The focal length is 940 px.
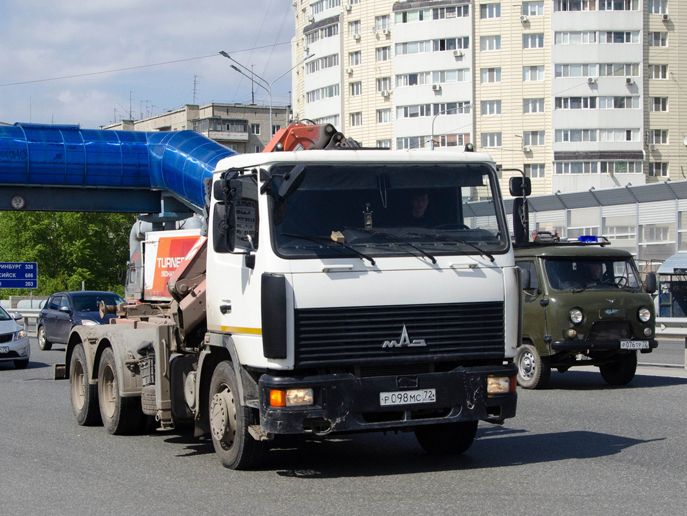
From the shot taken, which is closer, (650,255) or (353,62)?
(650,255)

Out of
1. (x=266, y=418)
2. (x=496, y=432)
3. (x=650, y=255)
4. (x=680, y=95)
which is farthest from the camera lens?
(x=680, y=95)

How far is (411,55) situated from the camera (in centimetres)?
7443

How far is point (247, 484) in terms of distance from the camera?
7.25 m

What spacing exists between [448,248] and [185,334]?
2.65 metres

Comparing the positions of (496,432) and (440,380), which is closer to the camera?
(440,380)

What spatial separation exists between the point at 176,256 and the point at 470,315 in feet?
21.9

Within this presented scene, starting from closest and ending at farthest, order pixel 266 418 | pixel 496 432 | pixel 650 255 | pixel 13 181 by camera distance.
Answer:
pixel 266 418 → pixel 496 432 → pixel 13 181 → pixel 650 255

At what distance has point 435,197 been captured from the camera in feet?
25.1

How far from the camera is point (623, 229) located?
131 feet

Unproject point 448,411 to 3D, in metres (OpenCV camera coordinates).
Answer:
(0.82, 1.21, 7.43)

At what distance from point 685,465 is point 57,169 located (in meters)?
29.8

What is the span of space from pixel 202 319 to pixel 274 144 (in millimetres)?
1820

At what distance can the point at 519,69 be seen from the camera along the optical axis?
238 feet

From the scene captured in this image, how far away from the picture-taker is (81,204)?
3662cm

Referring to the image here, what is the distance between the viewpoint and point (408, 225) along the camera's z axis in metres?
7.54

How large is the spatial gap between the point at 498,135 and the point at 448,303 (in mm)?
68028

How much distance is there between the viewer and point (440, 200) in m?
7.65

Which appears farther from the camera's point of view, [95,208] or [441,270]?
[95,208]

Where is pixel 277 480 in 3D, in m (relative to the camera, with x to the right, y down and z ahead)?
(-0.52, 1.74, 7.41)

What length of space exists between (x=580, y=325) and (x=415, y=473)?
6391 mm

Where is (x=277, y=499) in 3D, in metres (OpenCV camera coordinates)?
(-0.47, 1.71, 6.71)

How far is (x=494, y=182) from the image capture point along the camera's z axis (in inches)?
309
